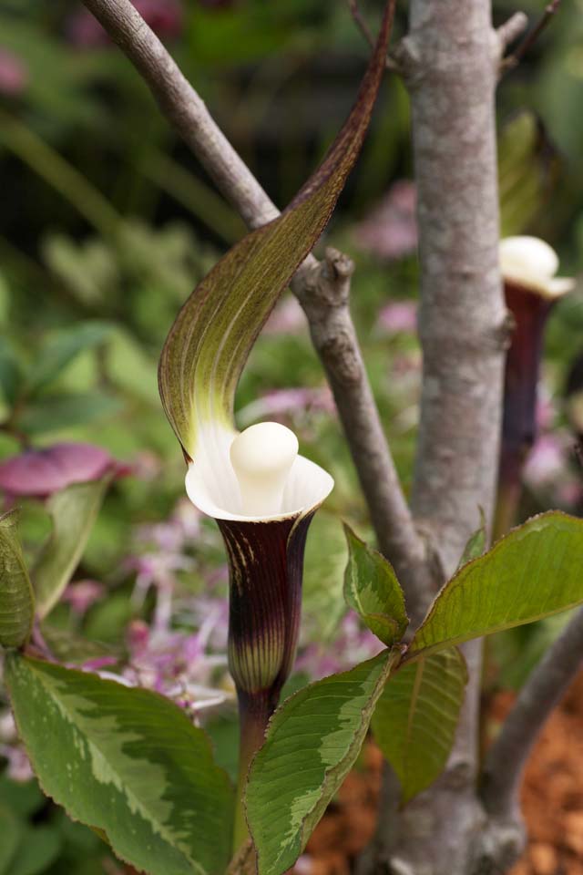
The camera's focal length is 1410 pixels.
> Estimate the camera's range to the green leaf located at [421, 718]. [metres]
0.452 metres
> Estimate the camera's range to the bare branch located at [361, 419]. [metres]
0.446 metres
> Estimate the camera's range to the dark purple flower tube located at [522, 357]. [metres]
0.567 metres
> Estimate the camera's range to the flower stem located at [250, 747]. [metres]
0.438 metres
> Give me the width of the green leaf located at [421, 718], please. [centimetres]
2.6 centimetres
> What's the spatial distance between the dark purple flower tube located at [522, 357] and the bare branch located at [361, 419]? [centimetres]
14.3 centimetres
